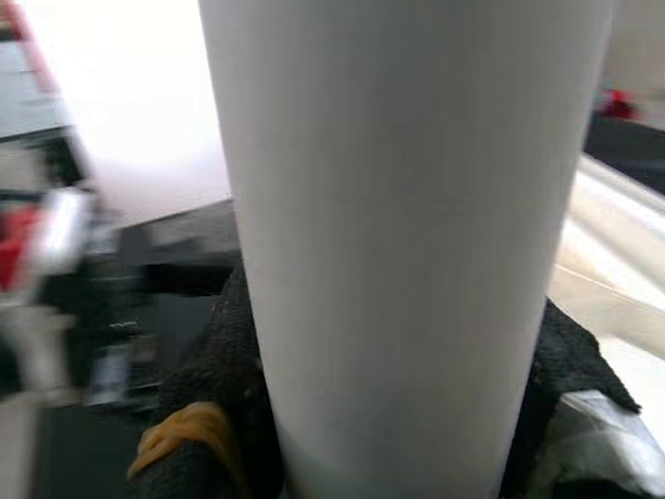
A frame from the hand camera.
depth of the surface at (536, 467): 6.0 cm
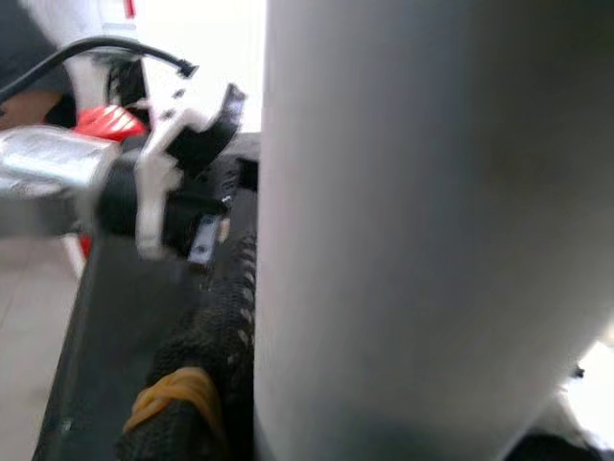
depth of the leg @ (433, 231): 4.9 cm
